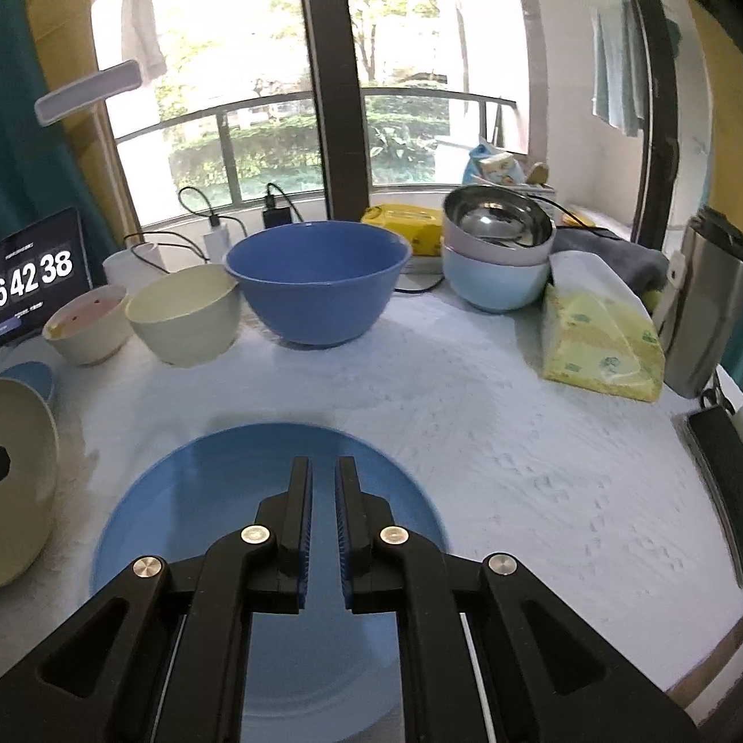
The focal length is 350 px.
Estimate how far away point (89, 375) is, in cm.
33.3
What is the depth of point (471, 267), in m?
0.29
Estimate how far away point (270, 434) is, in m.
0.22
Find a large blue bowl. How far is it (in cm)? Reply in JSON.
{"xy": [286, 272], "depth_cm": 35.9}
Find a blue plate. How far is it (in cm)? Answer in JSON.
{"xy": [321, 669], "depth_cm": 12.6}
